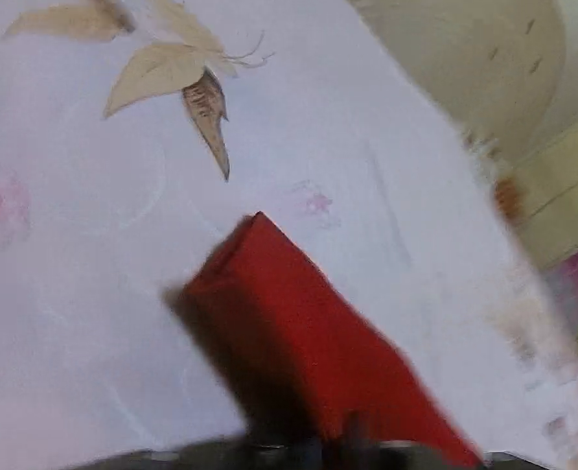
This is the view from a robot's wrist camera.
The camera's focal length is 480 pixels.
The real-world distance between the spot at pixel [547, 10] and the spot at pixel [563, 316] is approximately 166 centimetres.
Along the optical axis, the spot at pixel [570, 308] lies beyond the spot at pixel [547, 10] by 99 centimetres.
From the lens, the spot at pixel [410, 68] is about 130 centimetres away.
